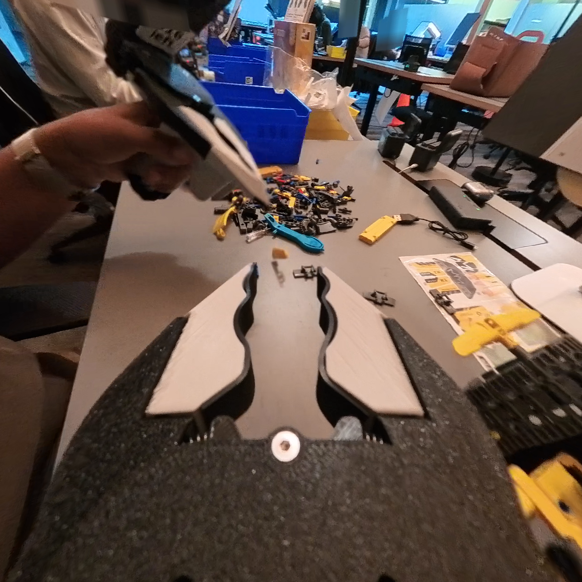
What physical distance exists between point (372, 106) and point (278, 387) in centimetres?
349.1

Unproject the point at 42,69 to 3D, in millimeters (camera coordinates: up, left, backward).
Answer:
(666, 746, -733)

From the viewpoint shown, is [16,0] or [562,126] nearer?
[562,126]

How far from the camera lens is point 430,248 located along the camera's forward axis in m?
0.38

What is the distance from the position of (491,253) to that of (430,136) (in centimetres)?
248.3

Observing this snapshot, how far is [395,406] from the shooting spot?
0.06 m

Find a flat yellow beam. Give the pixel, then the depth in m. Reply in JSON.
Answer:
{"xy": [376, 229], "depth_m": 0.390}

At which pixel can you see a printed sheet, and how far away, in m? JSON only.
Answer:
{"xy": [453, 283], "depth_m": 0.332}

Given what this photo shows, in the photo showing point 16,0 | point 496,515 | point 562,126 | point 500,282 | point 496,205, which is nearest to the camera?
point 496,515

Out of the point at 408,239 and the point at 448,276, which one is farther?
the point at 408,239

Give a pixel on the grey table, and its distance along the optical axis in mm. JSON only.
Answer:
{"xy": [163, 239], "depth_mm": 331}

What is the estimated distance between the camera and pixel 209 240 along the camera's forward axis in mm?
340

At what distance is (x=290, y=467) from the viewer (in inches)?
1.92

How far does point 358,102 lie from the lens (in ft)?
13.86

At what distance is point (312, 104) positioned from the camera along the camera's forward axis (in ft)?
2.21

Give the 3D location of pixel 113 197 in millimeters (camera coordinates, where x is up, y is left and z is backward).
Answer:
(397, 753, -1034)

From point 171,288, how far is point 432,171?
2.205ft

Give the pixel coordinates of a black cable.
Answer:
[441,226]

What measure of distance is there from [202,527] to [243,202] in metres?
0.42

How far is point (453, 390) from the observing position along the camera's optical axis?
6.8cm

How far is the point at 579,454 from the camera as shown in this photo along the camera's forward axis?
0.420ft
